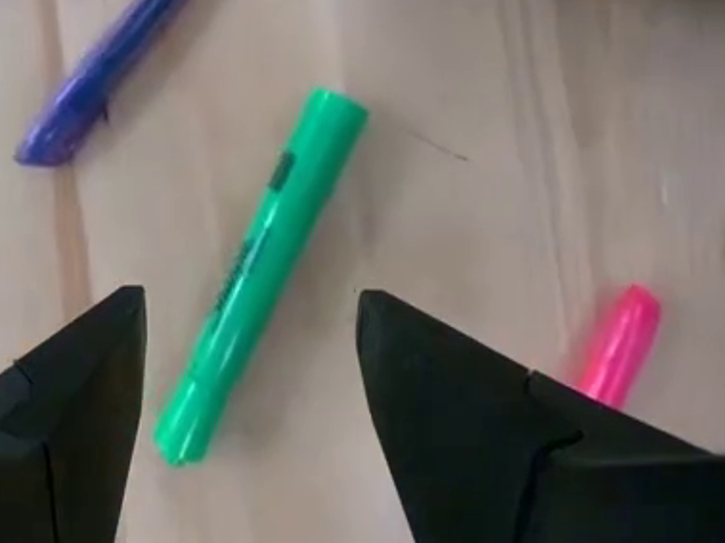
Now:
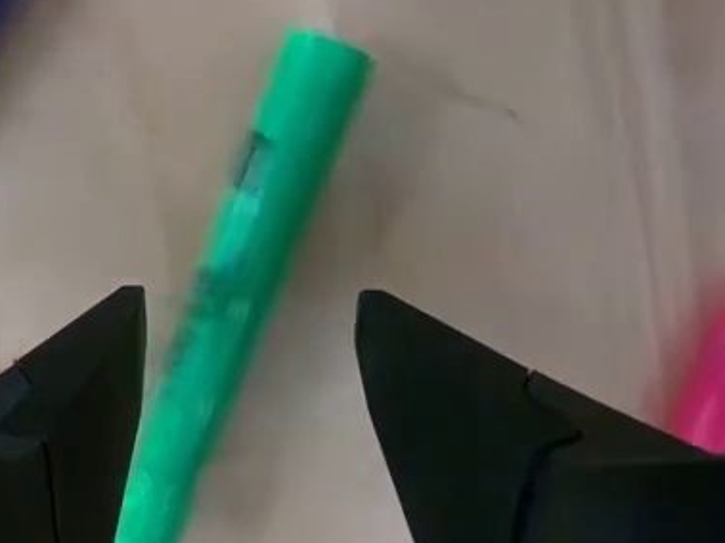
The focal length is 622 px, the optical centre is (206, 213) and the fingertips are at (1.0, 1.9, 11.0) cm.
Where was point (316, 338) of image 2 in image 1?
[321, 297]
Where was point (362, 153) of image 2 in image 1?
[359, 174]
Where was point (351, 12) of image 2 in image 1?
[358, 80]
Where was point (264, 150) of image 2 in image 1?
[293, 164]
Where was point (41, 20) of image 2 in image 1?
[150, 74]
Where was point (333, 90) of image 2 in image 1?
[340, 129]
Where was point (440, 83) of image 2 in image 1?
[415, 131]
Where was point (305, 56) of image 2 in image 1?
[322, 105]
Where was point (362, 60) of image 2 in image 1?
[361, 110]
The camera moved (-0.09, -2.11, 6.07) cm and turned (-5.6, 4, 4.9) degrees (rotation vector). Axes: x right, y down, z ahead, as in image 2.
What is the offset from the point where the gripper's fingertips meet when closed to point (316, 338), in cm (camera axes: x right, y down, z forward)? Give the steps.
In image 1: (321, 297)
Lens distortion: small
Corrected for the turn = (321, 297) rotated by (5.6, -4, -4.9) degrees = (280, 227)
Disparity in y = 227 − 338 = -111 px
Pixels from centre = 227 − 213 = 14 px
Depth = (focal length × move down − pixels from centre × move ahead) / disparity = (622 × (-2.11) − 14 × 6.07) / (-111) = (-1312.42 − 84.98) / (-111) = -1397.4 / (-111) = 12.6 cm
Right of the camera = (x − centre x) × depth / focal length = (316 − 206) × 12.6 / 622 = 2.2 cm
Down from the camera = (y − centre y) × depth / focal length = (338 − 213) × 12.6 / 622 = 2.5 cm
Offset = (right, down, depth) − fingertips = (2.2, 2.5, 12.6) − (1.0, 1.9, 11.0) = (1.2, 0.6, 1.6) cm
Is that point where the fingertips would close? maybe
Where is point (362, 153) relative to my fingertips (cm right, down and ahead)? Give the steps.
In image 1: (359, 174)
Lens distortion: small
Corrected for the turn = (359, 174) rotated by (5.6, -4, -4.9) degrees = (309, 102)
Disparity in x = 309 − 362 = -53 px
Pixels from centre = 309 − 206 = 103 px
Depth = (focal length × move right − pixels from centre × move ahead) / disparity = (622 × (-0.09) − 103 × 6.07) / (-53) = (-55.98 − 625.21) / (-53) = -681.19 / (-53) = 12.9 cm
Right of the camera = (x − centre x) × depth / focal length = (362 − 206) × 12.9 / 622 = 3.2 cm
Down from the camera = (y − centre y) × depth / focal length = (153 − 213) × 12.9 / 622 = -1.2 cm
Offset = (right, down, depth) − fingertips = (3.2, -1.2, 12.9) − (1.0, 1.9, 11.0) = (2.2, -3.1, 1.9) cm
Is that point where the fingertips would close? no
